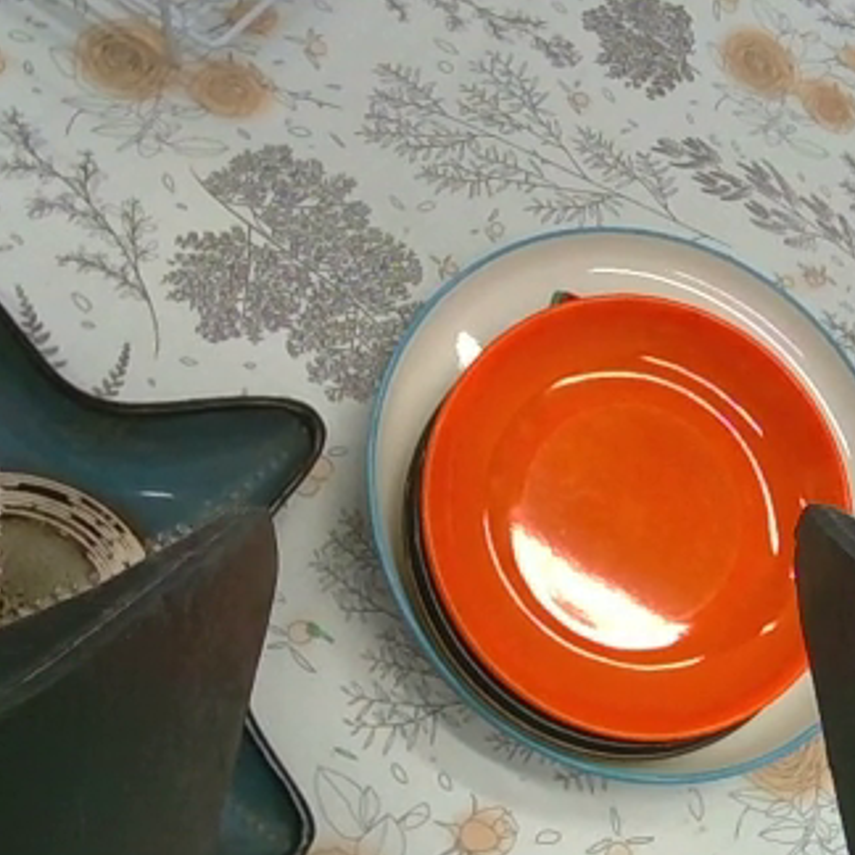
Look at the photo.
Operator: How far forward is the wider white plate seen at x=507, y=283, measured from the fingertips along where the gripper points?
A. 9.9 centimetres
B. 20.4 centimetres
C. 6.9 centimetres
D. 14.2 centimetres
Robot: B
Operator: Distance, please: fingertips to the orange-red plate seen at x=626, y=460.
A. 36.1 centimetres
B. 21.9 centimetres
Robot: B
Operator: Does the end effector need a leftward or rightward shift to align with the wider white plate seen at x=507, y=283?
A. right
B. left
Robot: B
